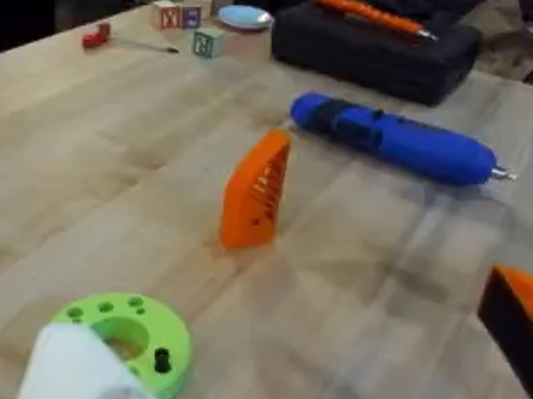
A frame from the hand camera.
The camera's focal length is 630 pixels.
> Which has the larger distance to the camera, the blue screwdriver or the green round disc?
The blue screwdriver
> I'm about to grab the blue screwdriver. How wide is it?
About 0.046 m
